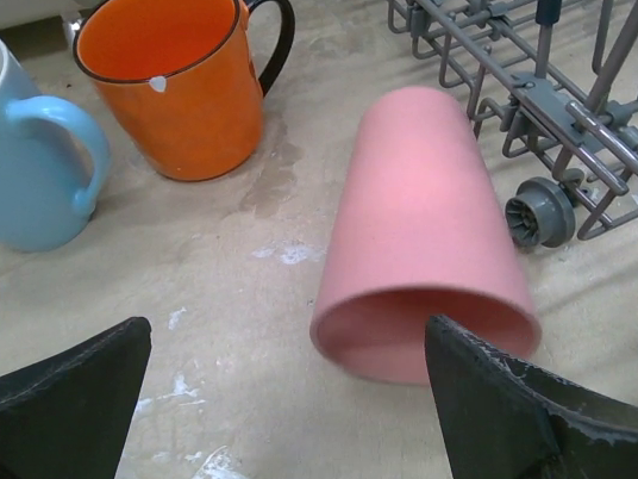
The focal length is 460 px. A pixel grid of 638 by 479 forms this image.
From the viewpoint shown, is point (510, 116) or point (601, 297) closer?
point (510, 116)

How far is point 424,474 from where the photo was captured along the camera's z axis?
0.654 ft

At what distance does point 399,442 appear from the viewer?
0.680ft

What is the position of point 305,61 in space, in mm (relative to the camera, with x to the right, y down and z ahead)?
(-10, -131, 343)

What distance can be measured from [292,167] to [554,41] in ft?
0.68

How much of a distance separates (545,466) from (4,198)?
25.2cm

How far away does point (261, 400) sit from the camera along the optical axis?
22.2 cm

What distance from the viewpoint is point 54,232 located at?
0.27 metres

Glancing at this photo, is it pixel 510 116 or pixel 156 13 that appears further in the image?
pixel 156 13

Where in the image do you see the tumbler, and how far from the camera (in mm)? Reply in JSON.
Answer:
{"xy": [419, 232], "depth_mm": 171}

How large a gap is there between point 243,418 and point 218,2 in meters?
0.22

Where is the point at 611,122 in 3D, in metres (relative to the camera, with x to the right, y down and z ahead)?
(0.109, -0.044, 0.174)

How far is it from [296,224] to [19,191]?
144 millimetres

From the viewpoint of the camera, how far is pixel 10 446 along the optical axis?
3.02 inches

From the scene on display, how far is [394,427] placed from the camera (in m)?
0.21

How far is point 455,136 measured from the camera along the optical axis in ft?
0.72

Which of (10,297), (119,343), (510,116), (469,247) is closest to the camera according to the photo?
(119,343)

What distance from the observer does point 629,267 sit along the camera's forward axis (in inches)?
9.39
